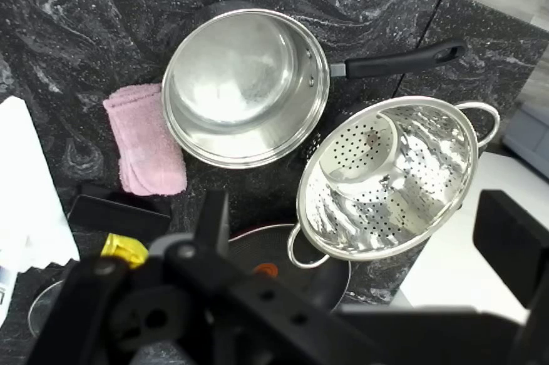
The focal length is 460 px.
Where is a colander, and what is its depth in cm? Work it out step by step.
Location: (410, 203)
Opposite edges: (317, 147), (451, 214)
Size in the image = √((451 − 317)² + (214 − 147)²) = 150 px
Physical size ≈ 18.9 cm
Depth = focal length × physical size ÷ size in the image = 460 × 18.9 ÷ 150 = 58.0 cm
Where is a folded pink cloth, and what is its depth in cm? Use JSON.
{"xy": [148, 144], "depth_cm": 55.3}
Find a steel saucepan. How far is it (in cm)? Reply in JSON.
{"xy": [244, 84], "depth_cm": 56.9}
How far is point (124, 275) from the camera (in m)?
0.11
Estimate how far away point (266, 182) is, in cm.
66.6
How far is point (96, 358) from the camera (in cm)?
8.3
